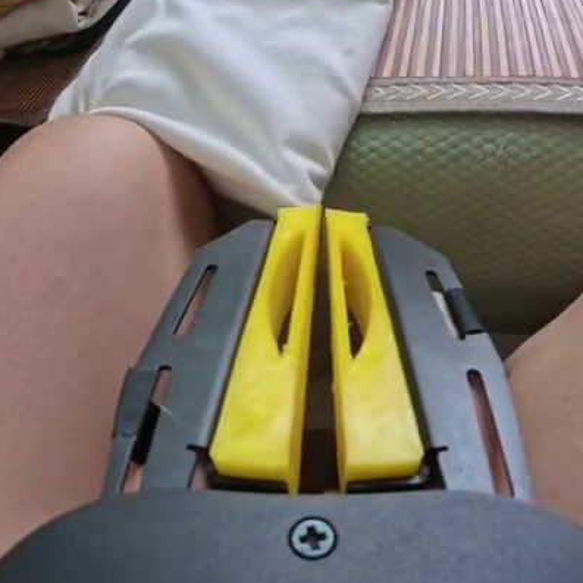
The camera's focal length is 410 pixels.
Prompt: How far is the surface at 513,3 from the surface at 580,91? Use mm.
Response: 108

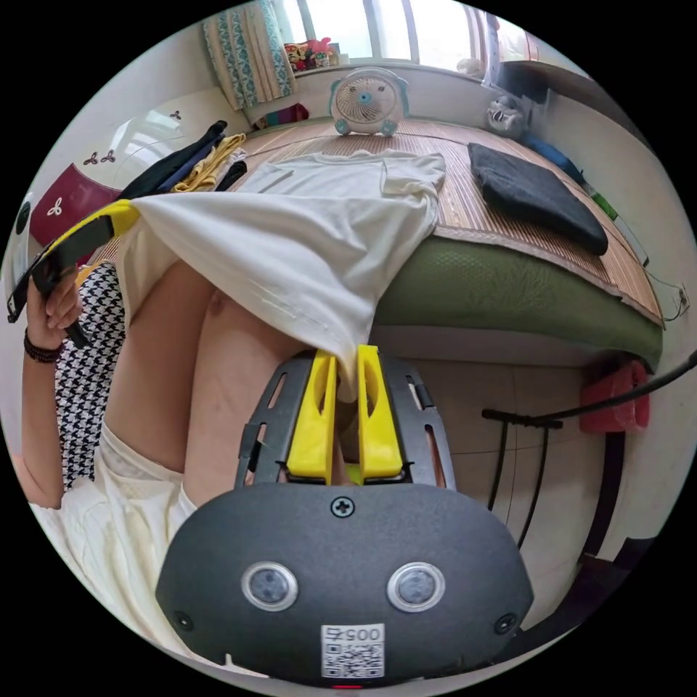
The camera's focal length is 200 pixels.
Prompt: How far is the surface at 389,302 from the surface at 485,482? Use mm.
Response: 680

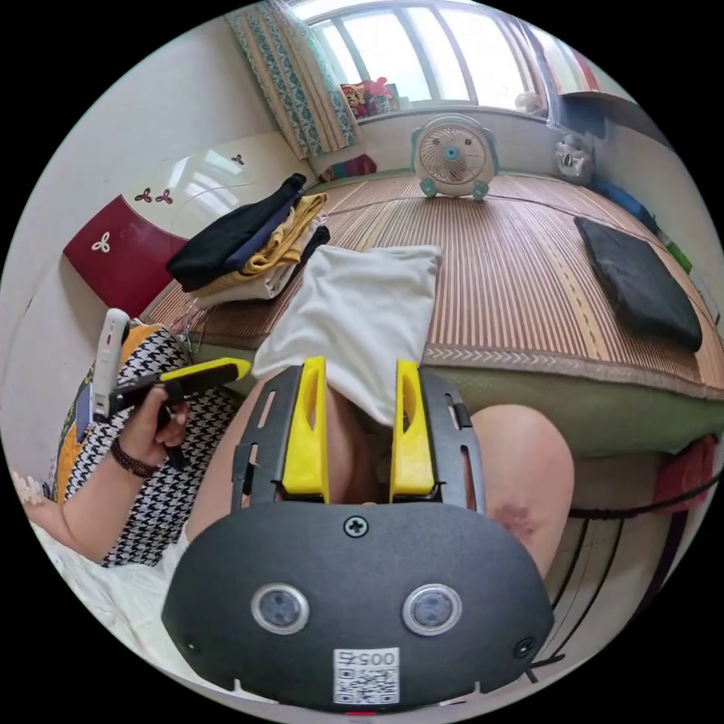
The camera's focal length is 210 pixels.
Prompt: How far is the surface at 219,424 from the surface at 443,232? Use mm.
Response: 756

